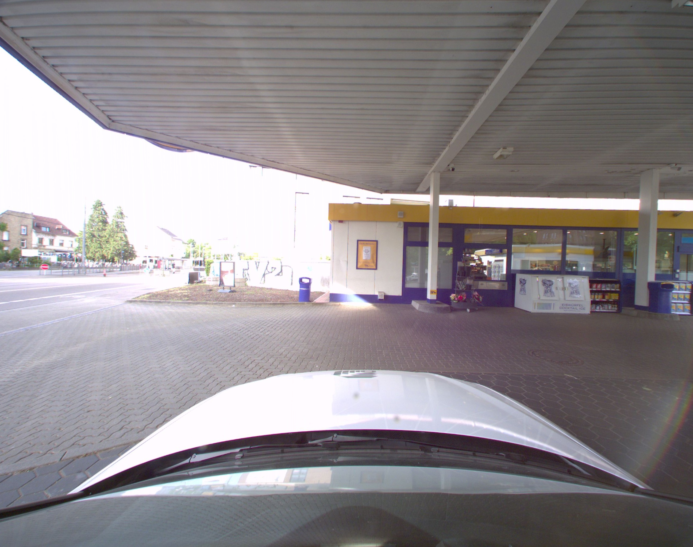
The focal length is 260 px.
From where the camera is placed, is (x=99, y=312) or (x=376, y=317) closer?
(x=376, y=317)

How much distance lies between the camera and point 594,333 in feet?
19.8

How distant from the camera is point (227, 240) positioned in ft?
60.5

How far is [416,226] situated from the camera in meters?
9.30

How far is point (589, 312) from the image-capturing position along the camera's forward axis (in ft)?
27.1

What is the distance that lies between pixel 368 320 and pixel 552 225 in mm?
7469

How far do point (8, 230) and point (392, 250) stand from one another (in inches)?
3603

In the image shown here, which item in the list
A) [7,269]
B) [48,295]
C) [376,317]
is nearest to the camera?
[376,317]

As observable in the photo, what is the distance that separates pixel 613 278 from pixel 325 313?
31.8ft

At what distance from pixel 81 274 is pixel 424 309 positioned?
137ft

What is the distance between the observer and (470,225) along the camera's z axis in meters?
9.23

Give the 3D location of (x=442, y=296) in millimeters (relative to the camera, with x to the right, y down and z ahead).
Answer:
(3278, 880, 9308)

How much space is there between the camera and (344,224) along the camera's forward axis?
9387 mm

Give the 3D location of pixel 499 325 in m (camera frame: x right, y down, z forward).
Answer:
(3.74, 1.33, 6.55)

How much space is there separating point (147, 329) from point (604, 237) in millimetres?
17006

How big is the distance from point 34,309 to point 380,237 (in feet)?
43.7

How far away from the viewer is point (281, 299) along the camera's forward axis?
10.4m

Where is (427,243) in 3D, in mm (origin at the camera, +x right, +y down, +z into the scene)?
(2729, -1013, 9289)

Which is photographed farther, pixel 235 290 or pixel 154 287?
pixel 154 287

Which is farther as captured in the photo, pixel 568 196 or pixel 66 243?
pixel 66 243

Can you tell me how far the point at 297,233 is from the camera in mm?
40014

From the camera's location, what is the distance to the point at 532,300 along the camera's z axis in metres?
8.27

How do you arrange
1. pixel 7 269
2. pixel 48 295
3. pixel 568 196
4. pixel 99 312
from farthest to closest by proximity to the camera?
pixel 7 269
pixel 48 295
pixel 568 196
pixel 99 312
